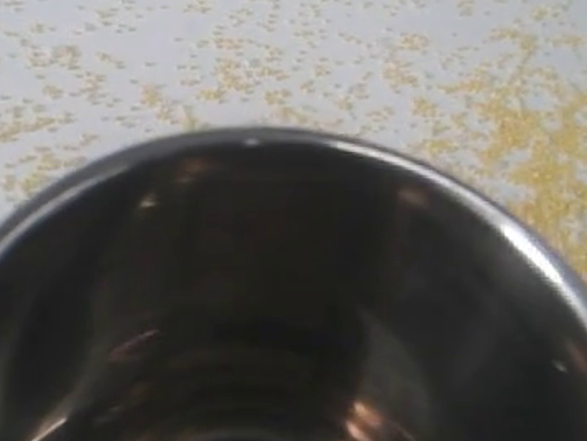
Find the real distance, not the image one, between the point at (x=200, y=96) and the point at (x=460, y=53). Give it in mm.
84 mm
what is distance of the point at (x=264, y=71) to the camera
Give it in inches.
9.2 in
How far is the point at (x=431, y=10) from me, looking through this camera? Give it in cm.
26.7 cm
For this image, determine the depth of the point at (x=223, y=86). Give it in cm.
22.7 cm
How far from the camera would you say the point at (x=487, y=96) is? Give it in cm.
23.9 cm
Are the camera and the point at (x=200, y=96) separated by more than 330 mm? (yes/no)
no
